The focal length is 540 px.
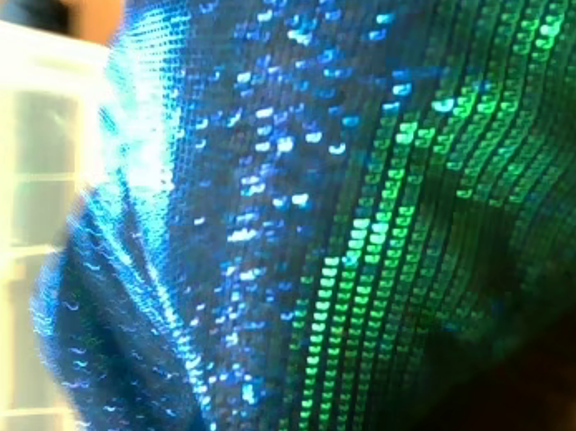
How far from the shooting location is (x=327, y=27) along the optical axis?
0.07m

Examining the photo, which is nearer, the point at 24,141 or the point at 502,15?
the point at 502,15

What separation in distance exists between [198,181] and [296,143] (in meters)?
0.02

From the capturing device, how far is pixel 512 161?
7.1cm

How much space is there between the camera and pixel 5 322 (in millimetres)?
205

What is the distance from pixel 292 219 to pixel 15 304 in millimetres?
172

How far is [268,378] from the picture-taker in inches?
2.93

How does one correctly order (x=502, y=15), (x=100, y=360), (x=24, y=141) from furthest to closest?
(x=24, y=141) → (x=100, y=360) → (x=502, y=15)

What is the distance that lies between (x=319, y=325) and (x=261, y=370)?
1.0cm

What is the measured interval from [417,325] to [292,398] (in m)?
0.02

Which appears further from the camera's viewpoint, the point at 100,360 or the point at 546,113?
the point at 100,360

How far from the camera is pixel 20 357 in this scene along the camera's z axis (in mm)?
208

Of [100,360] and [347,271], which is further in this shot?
[100,360]

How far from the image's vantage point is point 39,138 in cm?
20.2

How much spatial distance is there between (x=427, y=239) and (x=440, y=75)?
2.2 centimetres

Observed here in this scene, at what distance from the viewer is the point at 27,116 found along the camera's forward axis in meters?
0.20

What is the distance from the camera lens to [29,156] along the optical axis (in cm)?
20.1

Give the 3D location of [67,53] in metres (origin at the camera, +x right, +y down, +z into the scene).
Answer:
(-0.084, -0.062, 0.203)

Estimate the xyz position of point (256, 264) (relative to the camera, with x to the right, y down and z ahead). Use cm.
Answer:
(-0.5, 0.7, 7.8)

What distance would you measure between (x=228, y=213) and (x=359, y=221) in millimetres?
20

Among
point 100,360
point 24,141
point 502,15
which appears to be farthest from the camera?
point 24,141

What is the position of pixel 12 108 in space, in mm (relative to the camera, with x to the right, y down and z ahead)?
(-99, -39, 192)

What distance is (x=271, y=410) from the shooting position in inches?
2.91
